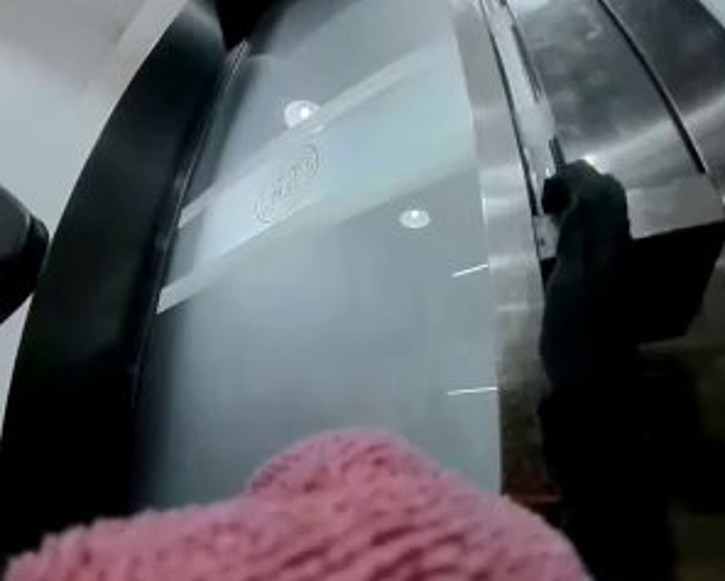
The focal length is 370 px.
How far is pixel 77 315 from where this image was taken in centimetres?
64.4

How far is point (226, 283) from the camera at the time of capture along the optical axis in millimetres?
542

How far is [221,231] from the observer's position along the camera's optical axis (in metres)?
0.620

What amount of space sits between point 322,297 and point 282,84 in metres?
0.540

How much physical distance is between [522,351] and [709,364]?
0.418 ft

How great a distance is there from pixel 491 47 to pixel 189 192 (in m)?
0.745

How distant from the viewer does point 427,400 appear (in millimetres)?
272

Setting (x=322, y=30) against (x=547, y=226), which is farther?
(x=322, y=30)

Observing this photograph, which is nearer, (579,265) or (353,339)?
(579,265)

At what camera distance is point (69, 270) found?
2.134 ft

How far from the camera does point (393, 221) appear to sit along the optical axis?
0.369 metres

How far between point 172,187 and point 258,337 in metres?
0.639

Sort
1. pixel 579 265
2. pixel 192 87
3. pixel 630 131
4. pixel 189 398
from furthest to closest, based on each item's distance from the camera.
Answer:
pixel 192 87, pixel 189 398, pixel 630 131, pixel 579 265

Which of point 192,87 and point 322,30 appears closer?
point 322,30

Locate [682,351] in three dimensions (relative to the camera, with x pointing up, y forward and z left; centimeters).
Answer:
(-2.7, 16.0, -17.5)

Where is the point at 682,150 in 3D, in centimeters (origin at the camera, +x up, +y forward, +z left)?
(10.6, 20.3, -21.7)

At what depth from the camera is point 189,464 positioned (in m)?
0.454

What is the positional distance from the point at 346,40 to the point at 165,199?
0.556 metres

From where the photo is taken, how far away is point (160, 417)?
0.553 meters

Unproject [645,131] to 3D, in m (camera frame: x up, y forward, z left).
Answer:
(0.125, 0.225, -0.204)

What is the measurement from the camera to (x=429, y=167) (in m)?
0.364

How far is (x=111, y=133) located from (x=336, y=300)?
79.8 centimetres

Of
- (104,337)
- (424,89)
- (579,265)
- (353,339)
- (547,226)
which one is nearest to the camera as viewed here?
(579,265)
